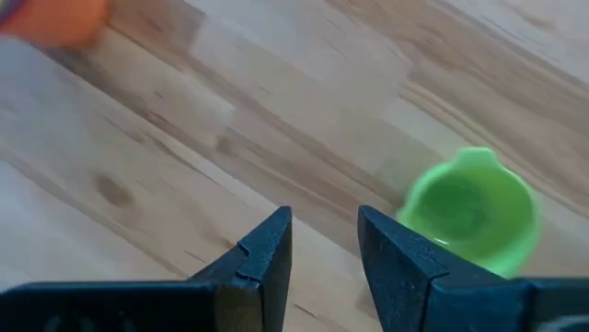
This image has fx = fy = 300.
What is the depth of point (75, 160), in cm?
23.6
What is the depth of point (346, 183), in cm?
20.3
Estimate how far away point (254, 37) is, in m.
0.200
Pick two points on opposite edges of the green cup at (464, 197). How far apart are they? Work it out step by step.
Actual size ≈ 6.8 cm
Opposite edges: (424, 174), (537, 239)
Size in the image = √((537 - 424)² + (239 - 174)²) = 130 px
